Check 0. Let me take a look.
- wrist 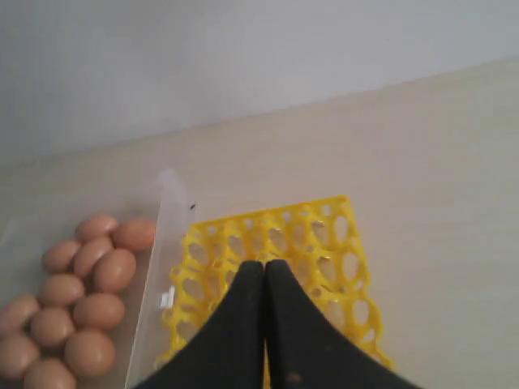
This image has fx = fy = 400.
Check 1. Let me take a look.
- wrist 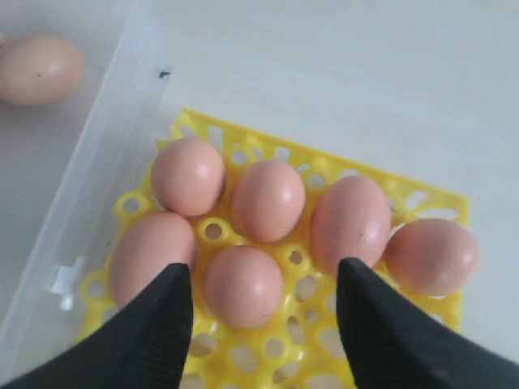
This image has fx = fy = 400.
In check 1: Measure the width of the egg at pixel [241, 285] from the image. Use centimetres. 4.1
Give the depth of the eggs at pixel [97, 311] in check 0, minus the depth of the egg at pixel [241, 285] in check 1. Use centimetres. 22.5
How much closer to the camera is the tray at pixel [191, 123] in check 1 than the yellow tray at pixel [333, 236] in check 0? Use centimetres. 15.5
